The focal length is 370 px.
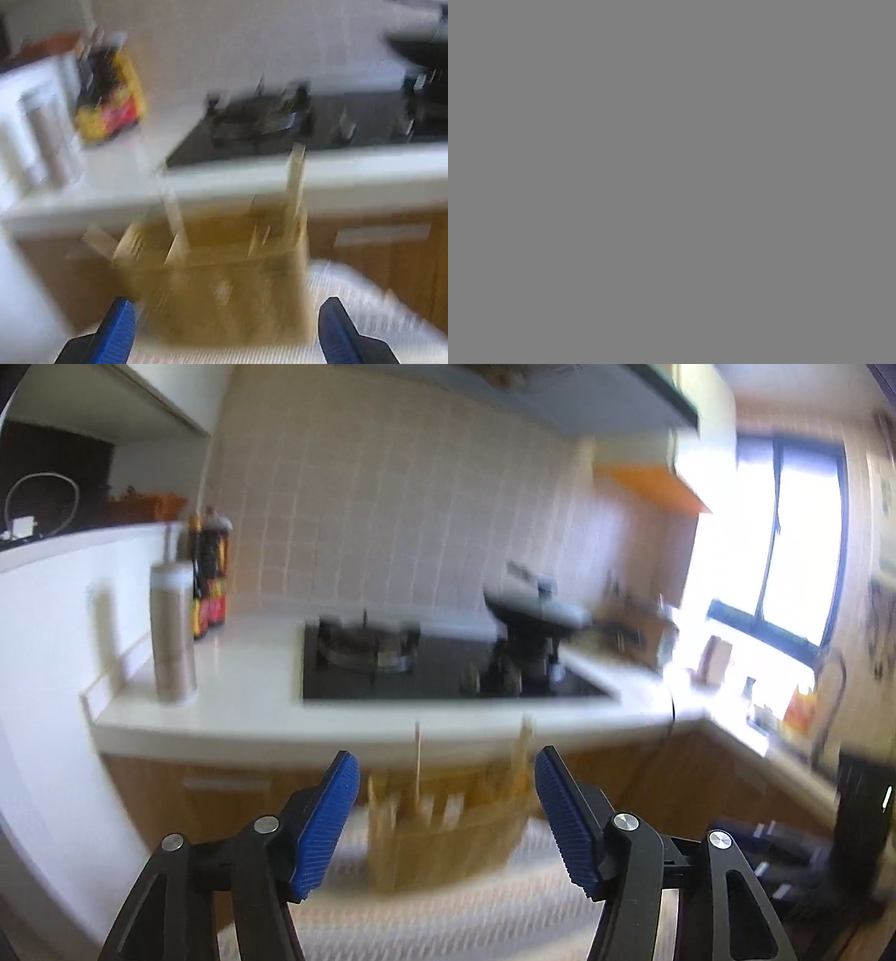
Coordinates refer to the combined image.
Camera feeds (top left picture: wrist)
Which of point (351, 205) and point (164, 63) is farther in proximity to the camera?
point (164, 63)

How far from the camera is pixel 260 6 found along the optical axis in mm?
921

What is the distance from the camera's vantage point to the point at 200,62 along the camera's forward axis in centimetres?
102.5

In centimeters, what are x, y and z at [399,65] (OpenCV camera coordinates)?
(48.4, -33.6, 90.3)

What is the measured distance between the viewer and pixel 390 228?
0.485m

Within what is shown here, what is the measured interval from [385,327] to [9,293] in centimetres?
68.7

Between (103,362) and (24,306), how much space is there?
0.738 m

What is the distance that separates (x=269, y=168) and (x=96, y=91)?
562 millimetres

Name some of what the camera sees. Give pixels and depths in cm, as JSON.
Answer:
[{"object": "holder", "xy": [225, 282], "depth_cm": 33.1}, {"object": "counter", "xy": [409, 179], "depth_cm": 43.6}]

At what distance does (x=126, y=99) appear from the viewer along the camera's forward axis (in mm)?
966

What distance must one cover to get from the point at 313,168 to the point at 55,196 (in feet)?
1.538

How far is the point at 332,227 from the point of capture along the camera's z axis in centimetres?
50.3

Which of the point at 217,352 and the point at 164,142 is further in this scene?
the point at 164,142

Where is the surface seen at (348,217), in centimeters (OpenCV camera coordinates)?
(17.4, 4.8, 48.9)

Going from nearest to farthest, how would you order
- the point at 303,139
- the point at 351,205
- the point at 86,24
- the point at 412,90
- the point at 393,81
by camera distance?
the point at 351,205 → the point at 303,139 → the point at 412,90 → the point at 393,81 → the point at 86,24

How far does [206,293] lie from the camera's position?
34.3 centimetres

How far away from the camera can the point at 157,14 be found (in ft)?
3.227

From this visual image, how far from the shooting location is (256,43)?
0.972 m
